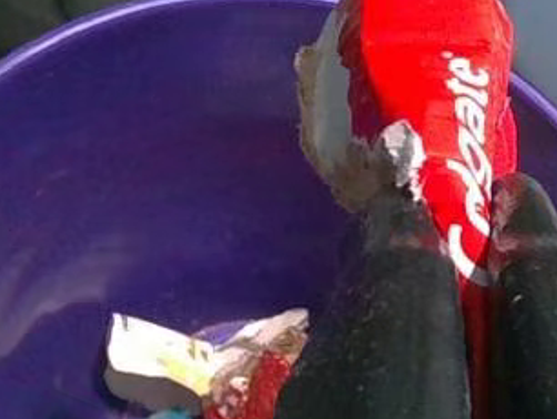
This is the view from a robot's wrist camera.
Operator: What's the depth of the red Colgate toothpaste box at (425, 73) in this frame? In cm, please. Answer in a sentence.
Robot: The red Colgate toothpaste box at (425, 73) sits 10.2 cm from the camera.
Operator: I'm trying to figure out if pixel (204, 101) or pixel (405, 61) is closer to the camera. Which? Answer in a sentence.
Robot: For pixel (204, 101) versus pixel (405, 61), closer to the camera is pixel (405, 61).
Operator: Depth estimate for pixel (490, 4), please. In cm, please. Answer in a sentence.
Robot: The estimated depth of pixel (490, 4) from the camera is 11.7 cm.
Operator: Which is further into the scene, pixel (332, 168) or pixel (448, 367)? Answer in a sentence.
Robot: From the camera's viewpoint, the farther of pixel (332, 168) and pixel (448, 367) is pixel (332, 168).
Operator: What distance separates pixel (372, 359) from the camera? In cm, please. Answer in a sentence.
Robot: Pixel (372, 359) appears at a camera distance of 6.2 cm.
